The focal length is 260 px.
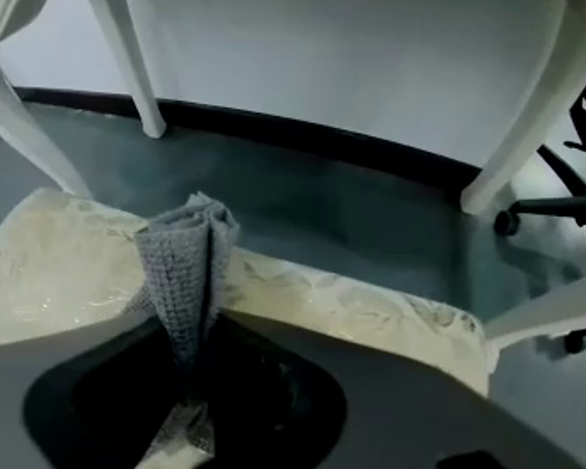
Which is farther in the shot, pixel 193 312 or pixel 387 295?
pixel 387 295

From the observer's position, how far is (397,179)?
2.420 feet

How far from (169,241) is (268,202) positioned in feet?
1.963

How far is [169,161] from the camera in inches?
27.25

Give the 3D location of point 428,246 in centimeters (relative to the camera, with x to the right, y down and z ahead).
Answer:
(33.7, 3.7, 66.4)

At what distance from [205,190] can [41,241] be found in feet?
1.895

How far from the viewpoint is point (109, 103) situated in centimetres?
68.9

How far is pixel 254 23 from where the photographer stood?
0.435 meters

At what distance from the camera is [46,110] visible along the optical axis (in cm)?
72.2

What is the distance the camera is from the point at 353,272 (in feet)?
2.054

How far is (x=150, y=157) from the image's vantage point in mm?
690

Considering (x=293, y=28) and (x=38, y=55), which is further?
(x=38, y=55)

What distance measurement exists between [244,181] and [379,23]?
0.493 metres

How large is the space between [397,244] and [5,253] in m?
0.709

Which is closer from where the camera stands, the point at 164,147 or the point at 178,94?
the point at 178,94

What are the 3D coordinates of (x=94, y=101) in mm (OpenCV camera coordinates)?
(-733, -499, 687)

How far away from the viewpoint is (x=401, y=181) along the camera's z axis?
0.738 meters
